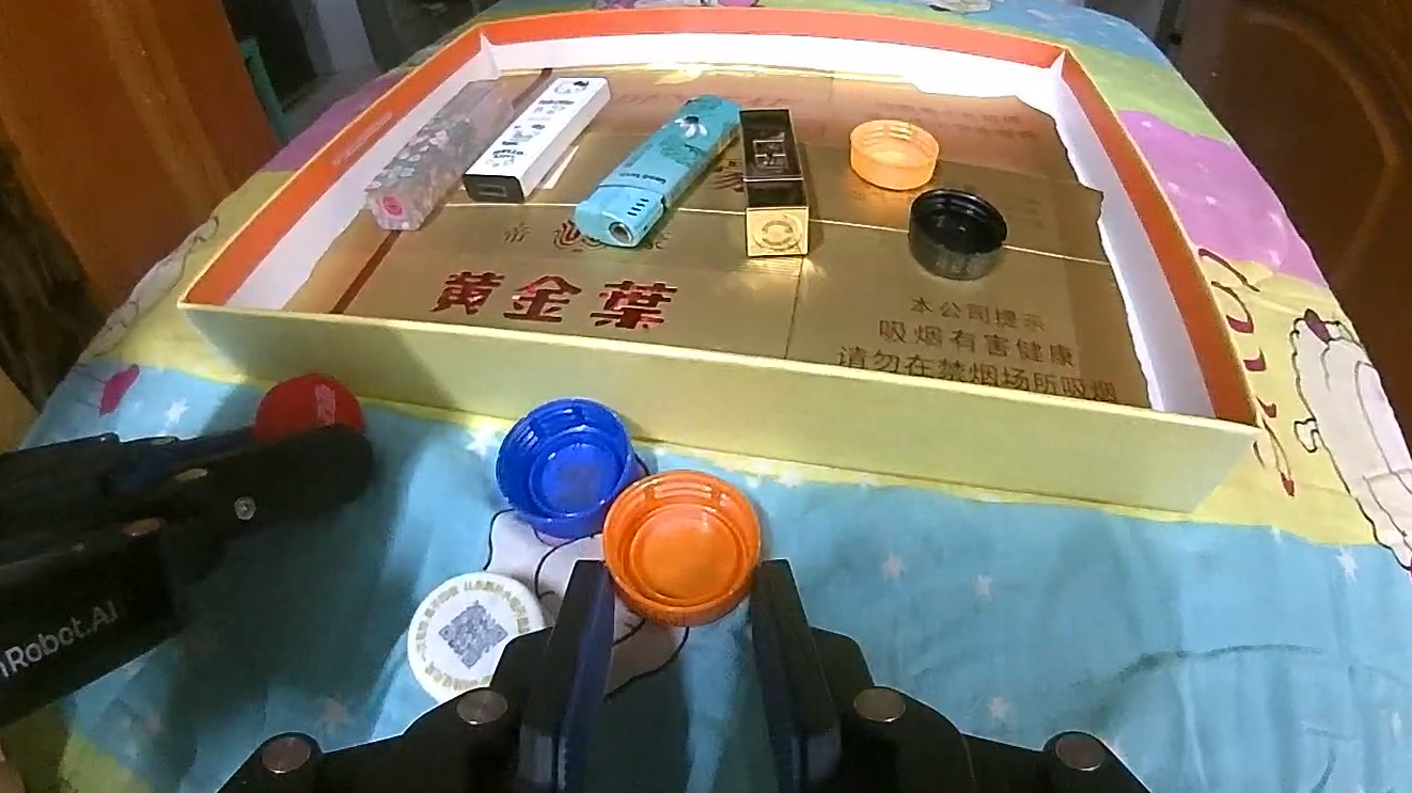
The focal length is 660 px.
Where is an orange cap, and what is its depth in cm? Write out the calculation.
Location: (684, 549)
Endpoints: (672, 470), (696, 626)
Span in the image = sqrt((696 - 672)**2 + (626 - 470)**2) = 158 px
Actual span ~ 3.2 cm
Depth = focal length * actual span / span in the image = 660 * 3.2 / 158 = 13.4 cm
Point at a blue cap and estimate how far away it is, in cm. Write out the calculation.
Location: (566, 469)
Endpoints: (523, 520), (609, 410)
Span in the image = sqrt((609 - 523)**2 + (520 - 410)**2) = 140 px
Actual span ~ 3.1 cm
Depth = focal length * actual span / span in the image = 660 * 3.1 / 140 = 14.6 cm
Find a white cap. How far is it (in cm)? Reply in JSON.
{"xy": [475, 634], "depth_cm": 11.6}
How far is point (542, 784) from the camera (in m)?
0.065
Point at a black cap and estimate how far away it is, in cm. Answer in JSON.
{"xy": [958, 228], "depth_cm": 17.8}
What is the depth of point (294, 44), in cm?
216.7
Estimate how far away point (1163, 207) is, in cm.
15.6
